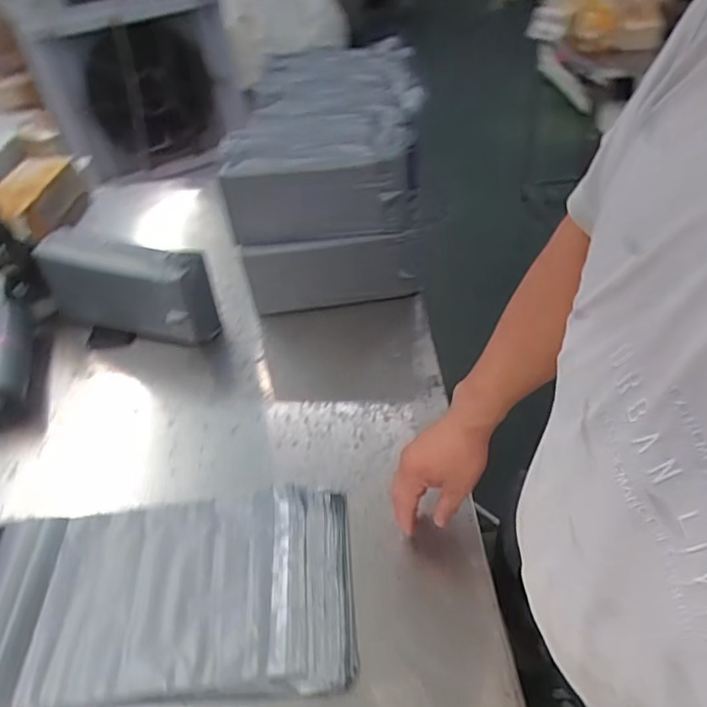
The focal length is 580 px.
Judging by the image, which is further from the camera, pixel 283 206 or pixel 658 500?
pixel 283 206

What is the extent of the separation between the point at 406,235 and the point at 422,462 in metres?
0.495

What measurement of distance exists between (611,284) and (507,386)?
29.4 centimetres

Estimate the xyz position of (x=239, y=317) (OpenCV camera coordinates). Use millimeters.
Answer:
(-209, -66, 1063)

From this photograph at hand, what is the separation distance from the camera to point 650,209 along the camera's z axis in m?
0.273

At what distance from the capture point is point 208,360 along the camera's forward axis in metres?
1.029

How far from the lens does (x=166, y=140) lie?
8.086 ft

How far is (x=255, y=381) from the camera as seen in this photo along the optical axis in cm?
95.3

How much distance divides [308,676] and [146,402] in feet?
1.722

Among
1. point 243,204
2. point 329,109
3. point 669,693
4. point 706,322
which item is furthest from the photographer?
point 329,109

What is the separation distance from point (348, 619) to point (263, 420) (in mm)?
338

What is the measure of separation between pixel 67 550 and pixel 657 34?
9.016 feet

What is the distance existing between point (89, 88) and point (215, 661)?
2.108m

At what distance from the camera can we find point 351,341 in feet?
3.658

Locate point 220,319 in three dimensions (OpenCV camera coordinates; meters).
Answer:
(-0.246, -0.063, 1.073)

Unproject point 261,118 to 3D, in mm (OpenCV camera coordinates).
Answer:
(-177, -453, 1113)

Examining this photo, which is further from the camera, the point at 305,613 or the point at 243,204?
the point at 243,204

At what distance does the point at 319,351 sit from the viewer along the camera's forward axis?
1.115 m

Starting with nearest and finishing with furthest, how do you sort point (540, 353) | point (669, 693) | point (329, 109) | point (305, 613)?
point (669, 693) < point (540, 353) < point (305, 613) < point (329, 109)

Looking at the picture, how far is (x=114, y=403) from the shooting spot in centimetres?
93.8

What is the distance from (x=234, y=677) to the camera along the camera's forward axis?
0.592 meters

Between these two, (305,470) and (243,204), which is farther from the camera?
(243,204)

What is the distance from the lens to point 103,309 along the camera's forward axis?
1.093 meters
